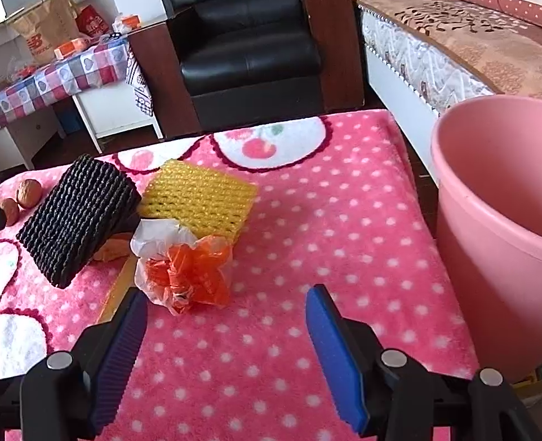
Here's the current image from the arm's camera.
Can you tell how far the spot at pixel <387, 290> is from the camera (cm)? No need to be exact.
19
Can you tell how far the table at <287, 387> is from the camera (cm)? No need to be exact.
16
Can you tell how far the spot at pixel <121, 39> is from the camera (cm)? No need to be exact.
120
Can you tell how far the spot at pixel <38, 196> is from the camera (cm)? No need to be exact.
35
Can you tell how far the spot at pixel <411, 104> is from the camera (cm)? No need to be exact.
88
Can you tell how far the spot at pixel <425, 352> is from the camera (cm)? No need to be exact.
16
